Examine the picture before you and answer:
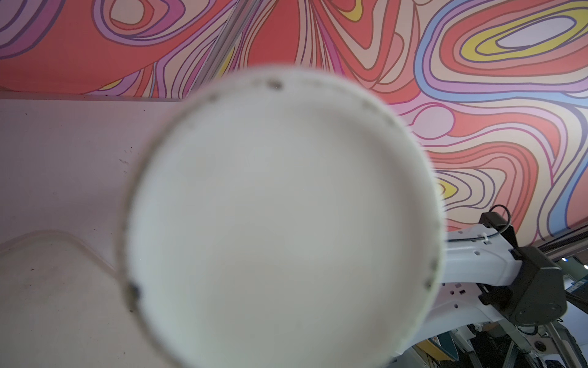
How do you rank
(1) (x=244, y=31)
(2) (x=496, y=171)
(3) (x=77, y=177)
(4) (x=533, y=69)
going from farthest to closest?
(1) (x=244, y=31)
(2) (x=496, y=171)
(4) (x=533, y=69)
(3) (x=77, y=177)

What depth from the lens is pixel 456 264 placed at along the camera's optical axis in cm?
27.2

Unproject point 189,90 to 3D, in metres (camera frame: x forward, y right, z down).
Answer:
(0.693, -0.361, -0.284)

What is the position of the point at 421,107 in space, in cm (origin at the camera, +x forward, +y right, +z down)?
(54.2, 33.2, -18.1)

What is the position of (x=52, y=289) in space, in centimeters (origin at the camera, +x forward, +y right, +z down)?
(24.9, -29.5, 12.3)

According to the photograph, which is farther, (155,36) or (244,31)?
(244,31)

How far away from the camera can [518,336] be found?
283 mm

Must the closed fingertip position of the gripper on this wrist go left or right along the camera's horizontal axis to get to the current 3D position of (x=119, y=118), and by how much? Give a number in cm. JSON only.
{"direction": "left", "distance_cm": 39.6}

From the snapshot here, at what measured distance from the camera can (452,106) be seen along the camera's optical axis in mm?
523

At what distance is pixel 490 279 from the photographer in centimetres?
26.9

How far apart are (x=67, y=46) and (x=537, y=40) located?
0.948 metres

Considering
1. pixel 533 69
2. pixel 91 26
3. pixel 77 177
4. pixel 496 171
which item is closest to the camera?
pixel 77 177

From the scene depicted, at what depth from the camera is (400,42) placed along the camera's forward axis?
1.700 feet

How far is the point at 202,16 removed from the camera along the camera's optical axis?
53.8 centimetres

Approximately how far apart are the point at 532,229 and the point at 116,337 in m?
0.913

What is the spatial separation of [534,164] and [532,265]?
42.2 cm

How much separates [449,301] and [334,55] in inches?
22.71

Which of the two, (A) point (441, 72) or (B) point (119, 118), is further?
(A) point (441, 72)

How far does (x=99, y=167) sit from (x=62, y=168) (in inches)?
1.78

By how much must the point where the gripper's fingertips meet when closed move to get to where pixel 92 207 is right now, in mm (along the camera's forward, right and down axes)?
(233, -324, -11)

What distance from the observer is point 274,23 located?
0.596 meters

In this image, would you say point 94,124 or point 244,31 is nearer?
point 94,124

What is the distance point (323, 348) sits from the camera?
3.50 inches

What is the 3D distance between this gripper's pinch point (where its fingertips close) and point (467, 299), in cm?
36.3

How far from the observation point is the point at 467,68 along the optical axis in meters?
0.492

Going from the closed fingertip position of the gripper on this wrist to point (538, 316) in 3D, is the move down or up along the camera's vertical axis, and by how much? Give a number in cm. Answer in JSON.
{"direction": "down", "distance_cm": 11.3}

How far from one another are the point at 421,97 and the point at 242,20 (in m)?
0.550
